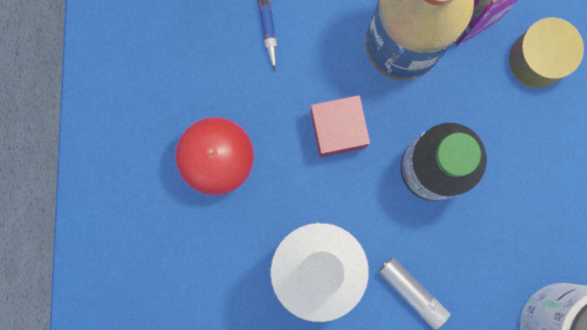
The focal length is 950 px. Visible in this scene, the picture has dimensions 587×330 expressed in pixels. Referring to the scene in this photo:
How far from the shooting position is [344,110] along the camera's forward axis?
0.743m

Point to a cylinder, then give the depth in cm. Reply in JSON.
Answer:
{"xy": [546, 52], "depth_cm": 74.1}

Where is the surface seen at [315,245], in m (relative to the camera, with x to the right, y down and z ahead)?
(0.016, 0.056, 0.654)

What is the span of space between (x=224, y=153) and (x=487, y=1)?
22.6 centimetres

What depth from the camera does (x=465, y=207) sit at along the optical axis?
2.547 ft

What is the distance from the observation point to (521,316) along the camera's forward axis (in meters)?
0.762

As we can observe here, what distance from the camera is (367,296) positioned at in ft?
2.525

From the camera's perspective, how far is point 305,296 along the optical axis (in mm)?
651

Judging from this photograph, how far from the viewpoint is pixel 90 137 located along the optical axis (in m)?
0.779

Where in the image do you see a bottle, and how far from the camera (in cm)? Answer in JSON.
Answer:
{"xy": [320, 272], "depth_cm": 63.0}

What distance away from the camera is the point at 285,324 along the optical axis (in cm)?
76.7

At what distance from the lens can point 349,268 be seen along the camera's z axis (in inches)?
25.78

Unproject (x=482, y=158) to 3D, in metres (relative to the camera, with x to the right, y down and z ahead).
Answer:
(0.138, -0.004, 0.687)
